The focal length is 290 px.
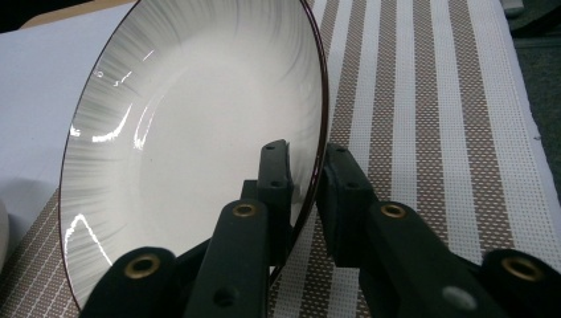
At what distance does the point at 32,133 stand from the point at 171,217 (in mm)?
230

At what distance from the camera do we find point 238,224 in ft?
0.211

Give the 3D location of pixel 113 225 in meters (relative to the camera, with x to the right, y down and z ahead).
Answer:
(-0.095, 0.038, 0.163)

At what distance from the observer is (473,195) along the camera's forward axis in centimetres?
12.3

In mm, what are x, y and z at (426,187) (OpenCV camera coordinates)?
(67, 13, 131)

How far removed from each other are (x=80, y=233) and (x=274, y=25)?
15.0cm

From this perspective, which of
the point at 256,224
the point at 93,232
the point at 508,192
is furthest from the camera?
the point at 93,232

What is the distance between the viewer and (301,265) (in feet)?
0.434

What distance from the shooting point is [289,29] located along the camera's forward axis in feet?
0.388

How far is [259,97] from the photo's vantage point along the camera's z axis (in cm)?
14.0

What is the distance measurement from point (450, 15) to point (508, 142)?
10.5 cm

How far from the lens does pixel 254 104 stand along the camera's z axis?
14.3cm

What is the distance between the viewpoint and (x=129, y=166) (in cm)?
18.1

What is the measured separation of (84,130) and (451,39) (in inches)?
9.30

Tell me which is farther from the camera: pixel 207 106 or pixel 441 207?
pixel 207 106

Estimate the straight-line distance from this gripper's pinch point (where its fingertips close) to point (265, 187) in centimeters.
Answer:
4.0

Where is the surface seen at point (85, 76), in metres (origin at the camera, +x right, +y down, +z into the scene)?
(-0.216, -0.092, 0.317)

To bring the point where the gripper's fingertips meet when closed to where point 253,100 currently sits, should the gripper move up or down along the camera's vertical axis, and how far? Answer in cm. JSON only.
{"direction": "up", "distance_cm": 3.6}

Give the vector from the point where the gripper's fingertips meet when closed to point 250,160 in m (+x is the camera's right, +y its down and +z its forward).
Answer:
(-0.023, -0.006, 0.024)

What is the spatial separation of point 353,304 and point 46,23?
67.8 cm

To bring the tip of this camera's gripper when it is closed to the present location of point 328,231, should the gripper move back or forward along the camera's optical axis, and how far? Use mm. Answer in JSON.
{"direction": "back", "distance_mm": 33}

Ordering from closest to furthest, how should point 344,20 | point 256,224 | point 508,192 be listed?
1. point 256,224
2. point 508,192
3. point 344,20

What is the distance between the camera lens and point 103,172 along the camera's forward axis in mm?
179

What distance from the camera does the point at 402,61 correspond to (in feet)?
0.587

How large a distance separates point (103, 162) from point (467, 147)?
0.673ft

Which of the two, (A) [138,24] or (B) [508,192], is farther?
(A) [138,24]

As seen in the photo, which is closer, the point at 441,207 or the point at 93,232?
the point at 441,207
